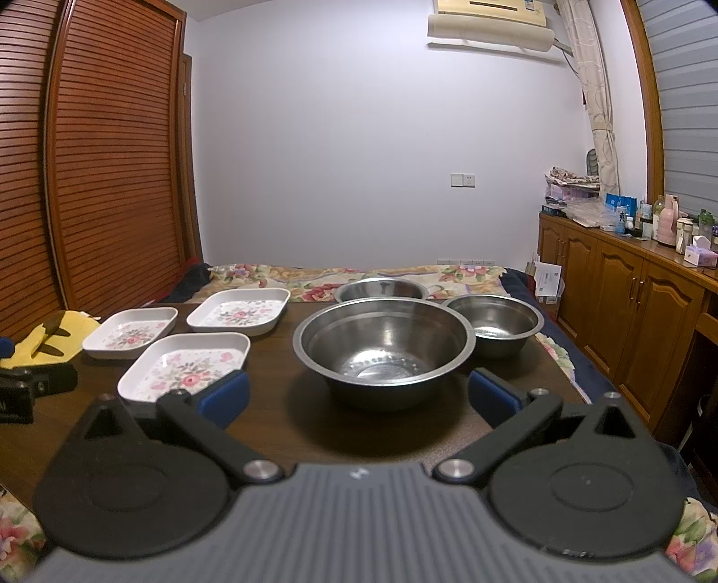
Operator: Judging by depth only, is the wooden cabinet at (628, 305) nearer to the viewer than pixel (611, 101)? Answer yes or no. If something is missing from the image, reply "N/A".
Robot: Yes.
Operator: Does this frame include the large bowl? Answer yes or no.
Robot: Yes.
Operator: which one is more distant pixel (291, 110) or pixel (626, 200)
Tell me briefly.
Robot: Pixel (291, 110), I'd say.
